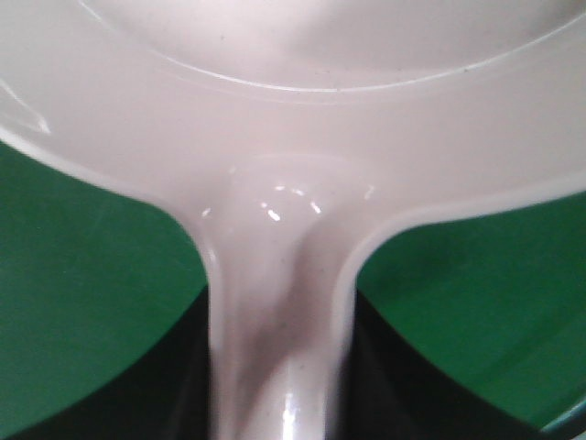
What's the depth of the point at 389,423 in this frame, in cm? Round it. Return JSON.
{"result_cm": 6}

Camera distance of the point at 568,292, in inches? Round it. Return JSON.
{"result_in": 7}

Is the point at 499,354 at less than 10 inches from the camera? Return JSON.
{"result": true}

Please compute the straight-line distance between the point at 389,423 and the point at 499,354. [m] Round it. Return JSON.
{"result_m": 0.16}

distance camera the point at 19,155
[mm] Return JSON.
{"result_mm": 190}

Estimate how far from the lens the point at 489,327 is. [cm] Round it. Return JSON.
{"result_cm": 19}

